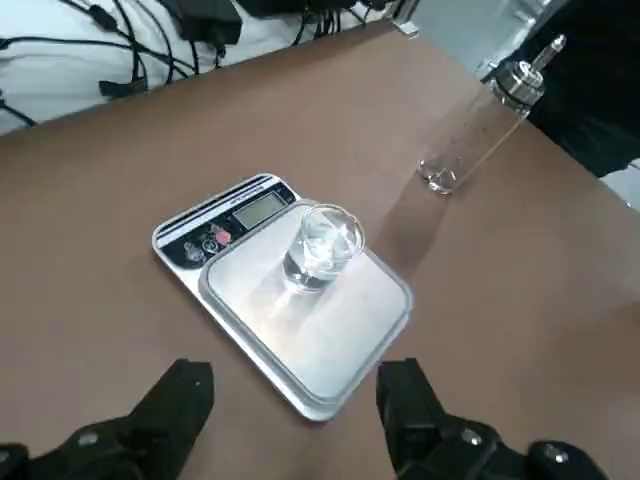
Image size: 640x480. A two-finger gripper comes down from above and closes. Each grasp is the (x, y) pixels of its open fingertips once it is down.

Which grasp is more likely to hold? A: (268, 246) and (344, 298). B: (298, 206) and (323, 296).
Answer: B

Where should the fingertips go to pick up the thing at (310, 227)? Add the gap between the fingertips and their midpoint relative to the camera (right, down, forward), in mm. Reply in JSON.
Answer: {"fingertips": [[286, 224], [358, 273]], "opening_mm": 70, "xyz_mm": [0, 4, 312]}

